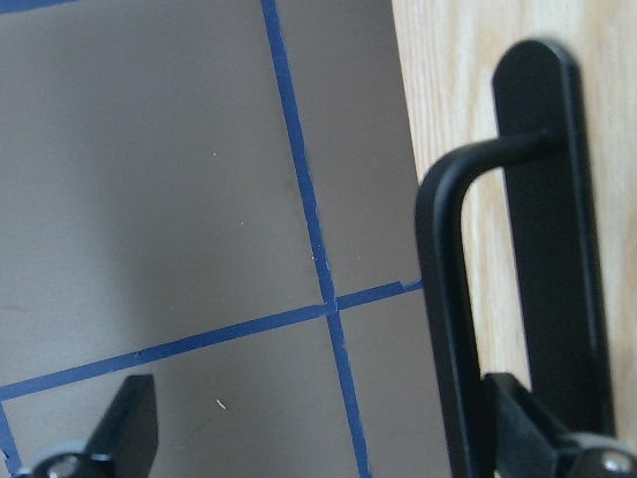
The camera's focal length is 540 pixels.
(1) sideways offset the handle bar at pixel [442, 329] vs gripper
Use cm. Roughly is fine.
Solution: It's 3cm to the right.
